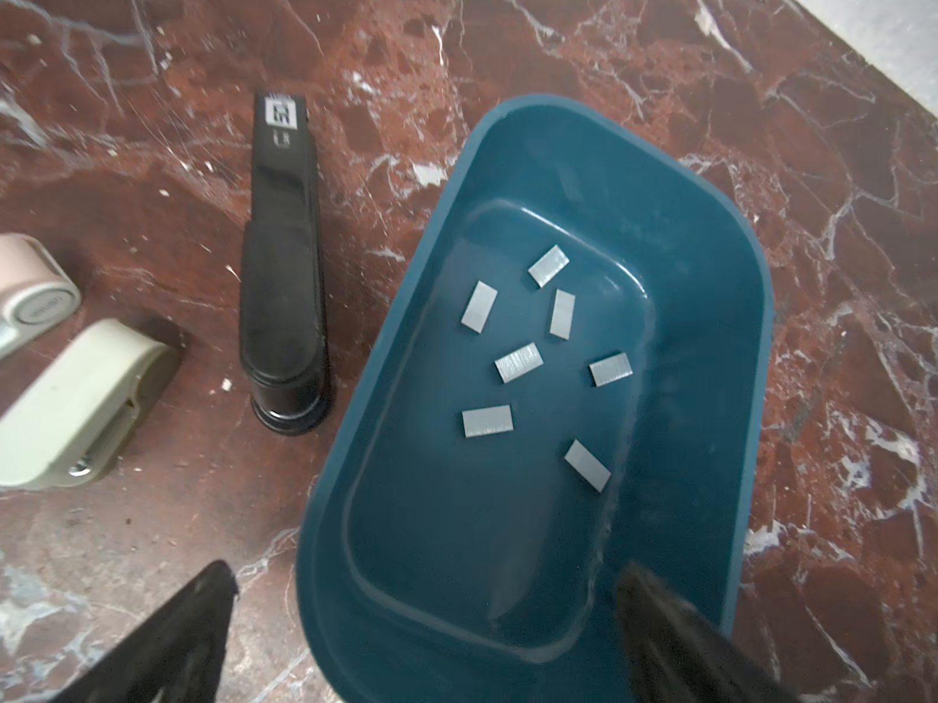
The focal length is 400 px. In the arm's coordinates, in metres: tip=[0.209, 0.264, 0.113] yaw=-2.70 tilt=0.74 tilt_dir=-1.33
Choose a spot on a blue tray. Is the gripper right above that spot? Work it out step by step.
Blue tray: at (463, 550)
Where the gripper would land: (378, 522)
Gap right in the picture ≈ 0.042 m
Gap up in the picture ≈ -0.013 m
Picture right, in the arm's axes = (cos(yaw), sin(yaw)) = (cos(-2.70), sin(-2.70)) = (-0.904, -0.427)
Picture up, in the arm's axes = (-sin(yaw), cos(yaw)) = (0.427, -0.904)
Move = gap right * picture right + gap up * picture up = 0.042 * (-0.904, -0.427) + (-0.013) * (0.427, -0.904) = (-0.044, -0.006) m
Goal = tip + move = (0.209, 0.264) + (-0.044, -0.006) = (0.165, 0.258) m
Length of the move = sqrt((-0.044)^2 + (-0.006)^2) = 0.044 m
Lined up (within 0.02 m)? 0.044 >= 0.02, so no
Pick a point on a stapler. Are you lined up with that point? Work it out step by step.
Stapler: at (57, 440)
Where the gripper would land: (378, 522)
Gap right in the picture ≈ -0.117 m
Gap up in the picture ≈ 0.033 m
Picture right, in the arm's axes = (cos(yaw), sin(yaw)) = (cos(-2.70), sin(-2.70)) = (-0.904, -0.427)
Picture up, in the arm's axes = (-sin(yaw), cos(yaw)) = (0.427, -0.904)
Move = gap right * picture right + gap up * picture up = -0.117 * (-0.904, -0.427) + 0.033 * (0.427, -0.904) = (0.120, 0.020) m
Goal = tip + move = (0.209, 0.264) + (0.120, 0.020) = (0.329, 0.284) m
Length of the move = sqrt(0.120^2 + 0.020^2) = 0.122 m
Lined up (within 0.02 m)? 0.122 >= 0.02, so no
